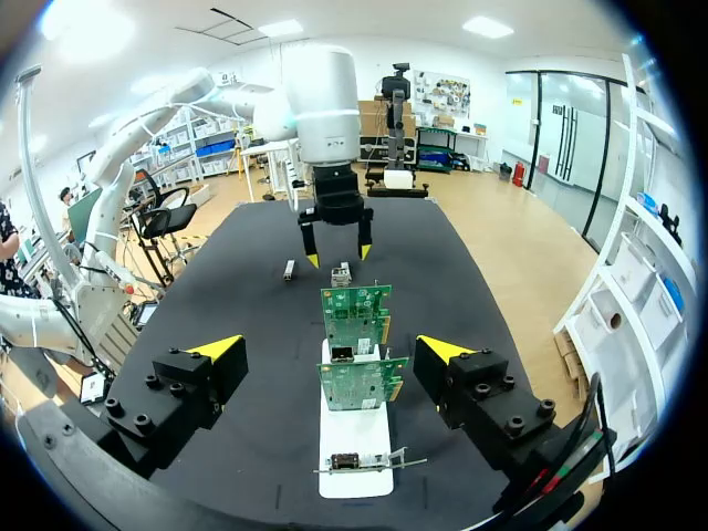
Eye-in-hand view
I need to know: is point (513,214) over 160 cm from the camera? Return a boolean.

True

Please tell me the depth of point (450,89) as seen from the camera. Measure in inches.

Roughly 115 in

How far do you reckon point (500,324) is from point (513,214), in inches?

Roughly 108 in

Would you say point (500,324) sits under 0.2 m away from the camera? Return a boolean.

False

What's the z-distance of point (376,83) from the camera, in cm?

Roughly 288 cm

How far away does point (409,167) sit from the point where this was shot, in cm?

Roughly 311 cm

